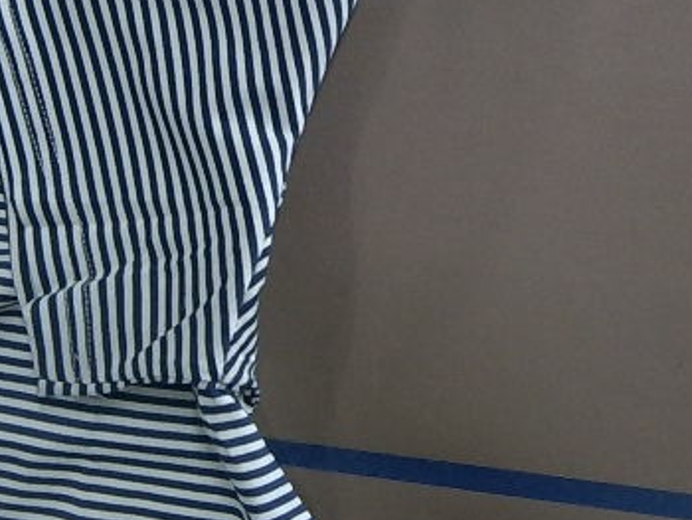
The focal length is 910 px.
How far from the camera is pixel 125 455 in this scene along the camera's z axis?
352 millimetres

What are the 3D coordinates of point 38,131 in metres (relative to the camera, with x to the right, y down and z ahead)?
(-0.117, -0.049, 0.349)

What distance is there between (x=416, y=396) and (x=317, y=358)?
0.040 metres

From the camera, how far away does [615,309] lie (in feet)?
1.124

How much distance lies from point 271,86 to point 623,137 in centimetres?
13.3

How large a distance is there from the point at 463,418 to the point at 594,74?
0.139 meters

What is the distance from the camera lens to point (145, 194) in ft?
1.124

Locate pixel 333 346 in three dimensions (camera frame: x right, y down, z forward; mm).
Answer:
(-5, 33, 353)

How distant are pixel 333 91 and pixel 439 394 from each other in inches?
4.82

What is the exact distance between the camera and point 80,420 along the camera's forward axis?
35.1 centimetres

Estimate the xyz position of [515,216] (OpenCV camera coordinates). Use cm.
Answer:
(6.4, -1.6, 34.4)

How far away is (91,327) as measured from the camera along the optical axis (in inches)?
13.28

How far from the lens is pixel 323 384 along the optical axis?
35.4 cm

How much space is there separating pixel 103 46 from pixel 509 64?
155mm

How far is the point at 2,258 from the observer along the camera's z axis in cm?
35.1

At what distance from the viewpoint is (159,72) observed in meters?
0.340

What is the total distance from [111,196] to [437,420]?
14.9 cm

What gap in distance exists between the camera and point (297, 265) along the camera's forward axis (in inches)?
13.87
